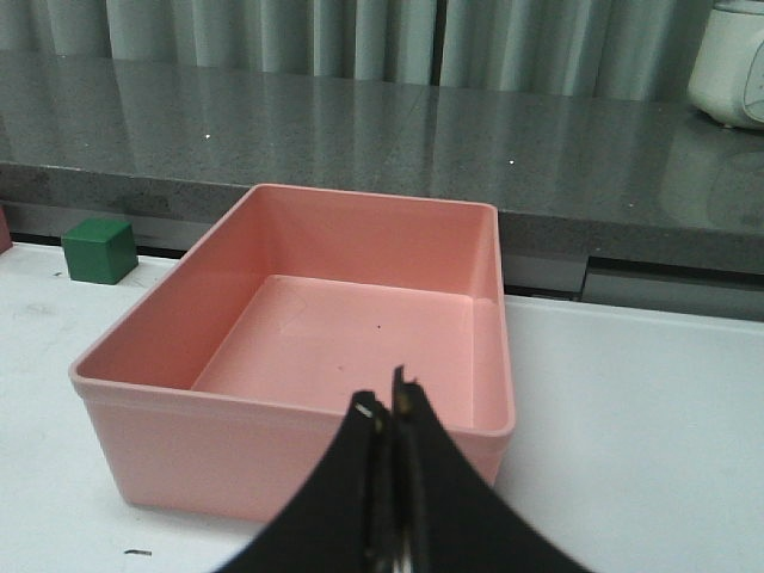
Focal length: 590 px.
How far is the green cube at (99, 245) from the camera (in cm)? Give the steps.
Actual span ~ 6.8 cm
Opposite edges: (99, 219), (99, 283)
Span in the image = 283 - 219 = 64 px
Depth = focal length * actual span / span in the image = 590 * 6.8 / 64 = 62.7 cm
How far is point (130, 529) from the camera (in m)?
0.35
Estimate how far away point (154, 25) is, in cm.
120.6
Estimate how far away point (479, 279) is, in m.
0.57
